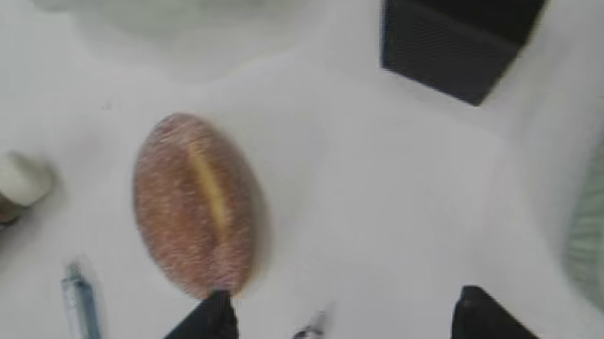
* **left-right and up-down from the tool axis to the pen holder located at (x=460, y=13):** right 2 inches, up 2 inches
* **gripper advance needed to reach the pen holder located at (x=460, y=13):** 6 inches
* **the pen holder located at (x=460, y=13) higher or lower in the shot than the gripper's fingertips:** higher
